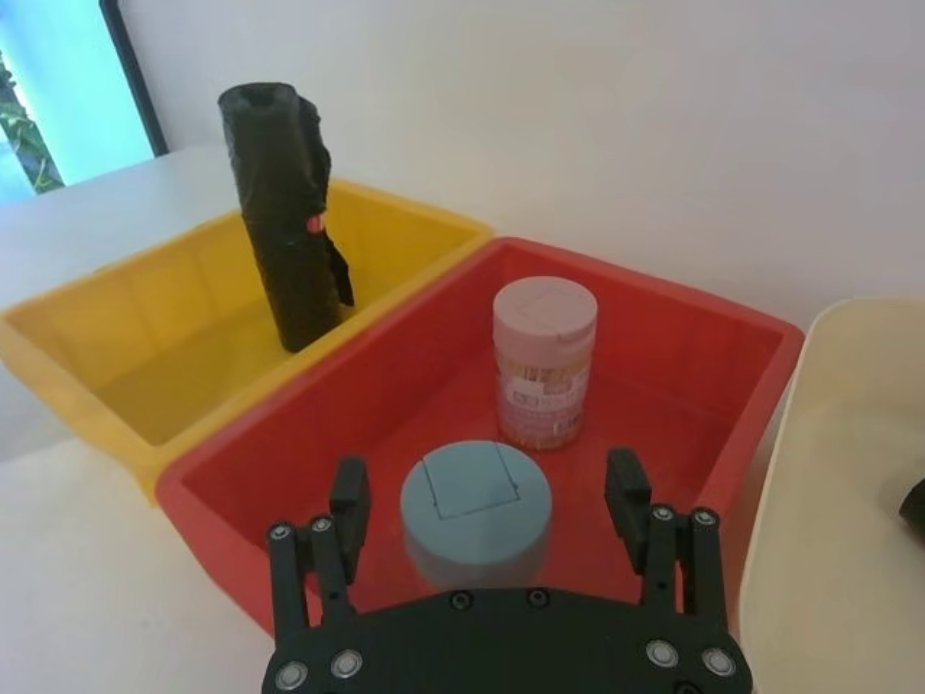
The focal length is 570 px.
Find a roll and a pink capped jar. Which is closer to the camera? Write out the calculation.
Roll: at (282, 217), depth ≈ 31.3 cm
Pink capped jar: at (545, 363), depth ≈ 26.2 cm
Comparison: 26.2 < 31.3
Closer: pink capped jar
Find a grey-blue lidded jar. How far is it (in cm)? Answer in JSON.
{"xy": [476, 506], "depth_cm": 18.1}
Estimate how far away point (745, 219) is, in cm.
34.0
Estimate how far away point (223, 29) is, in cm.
56.9
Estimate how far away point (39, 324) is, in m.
0.315
